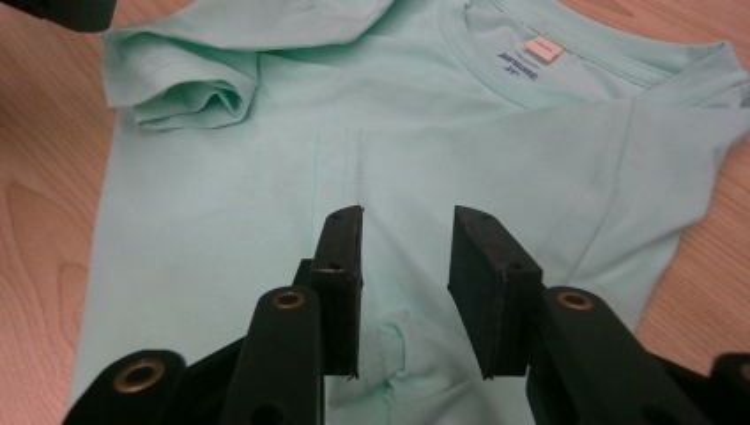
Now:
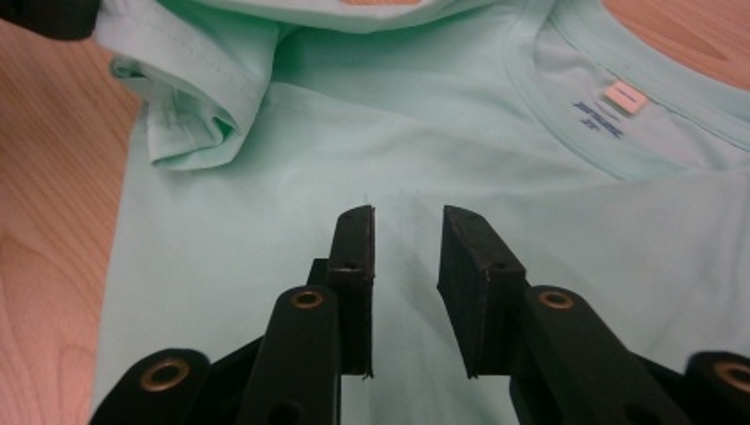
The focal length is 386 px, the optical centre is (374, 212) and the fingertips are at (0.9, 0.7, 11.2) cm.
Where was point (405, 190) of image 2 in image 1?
[350, 129]
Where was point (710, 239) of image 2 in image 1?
[607, 153]
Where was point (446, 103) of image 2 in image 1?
[389, 59]
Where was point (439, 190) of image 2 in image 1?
[381, 128]
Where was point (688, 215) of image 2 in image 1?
[586, 134]
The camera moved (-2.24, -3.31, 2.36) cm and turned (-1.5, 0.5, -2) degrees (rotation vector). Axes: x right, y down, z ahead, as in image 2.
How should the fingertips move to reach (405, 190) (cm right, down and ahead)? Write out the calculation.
In image 1: (350, 129)
Lens distortion: small
Without the rotation = (350, 129) rotated by (1.5, -0.5, 2) degrees = (350, 117)
Disparity in y = 117 - 190 = -73 px
Pixels from centre = 117 - 212 = -95 px
Depth = (focal length * move down - pixels from centre * move ahead) / disparity = (386 * (-3.31) - (-95) * 2.36) / (-73) = (-1277.66 - (-224.2)) / (-73) = -1053.46 / (-73) = 14.4 cm
Right of the camera = (x - centre x) * depth / focal length = (405 - 374) * 14.4 / 386 = 1.2 cm
Down from the camera = (y - centre y) * depth / focal length = (190 - 212) * 14.4 / 386 = -0.8 cm
Offset = (right, down, depth) - fingertips = (1.2, -0.8, 14.4) - (0.9, 0.7, 11.2) = (0.3, -1.5, 3.2) cm
Would closing now pinch that exact spot? no
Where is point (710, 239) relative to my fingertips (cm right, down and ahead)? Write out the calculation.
In image 1: (607, 153)
Lens distortion: small
Without the rotation = (607, 153) rotated by (1.5, -0.5, 2) degrees = (605, 151)
Disparity in x = 605 - 710 = -105 px
Pixels from centre = 605 - 374 = 231 px
Depth = (focal length * move right - pixels from centre * move ahead) / disparity = (386 * (-2.24) - 231 * 2.36) / (-105) = (-864.64 - 545.16) / (-105) = -1409.8 / (-105) = 13.4 cm
Right of the camera = (x - centre x) * depth / focal length = (710 - 374) * 13.4 / 386 = 11.7 cm
Down from the camera = (y - centre y) * depth / focal length = (239 - 212) * 13.4 / 386 = 0.9 cm
Offset = (right, down, depth) - fingertips = (11.7, 0.9, 13.4) - (0.9, 0.7, 11.2) = (10.8, 0.2, 2.2) cm
Would closing now pinch that exact spot? no
